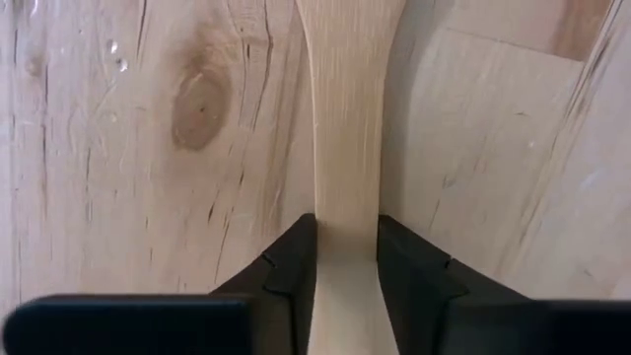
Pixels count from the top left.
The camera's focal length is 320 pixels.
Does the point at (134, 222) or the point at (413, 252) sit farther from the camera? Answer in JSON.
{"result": "point at (134, 222)"}
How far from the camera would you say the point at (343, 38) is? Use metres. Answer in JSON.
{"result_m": 0.091}
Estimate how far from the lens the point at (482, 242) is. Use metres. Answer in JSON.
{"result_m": 0.102}
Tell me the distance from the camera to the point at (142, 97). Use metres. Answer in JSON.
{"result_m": 0.094}
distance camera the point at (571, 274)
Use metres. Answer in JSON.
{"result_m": 0.103}
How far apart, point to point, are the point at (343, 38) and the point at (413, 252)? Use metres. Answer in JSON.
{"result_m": 0.062}
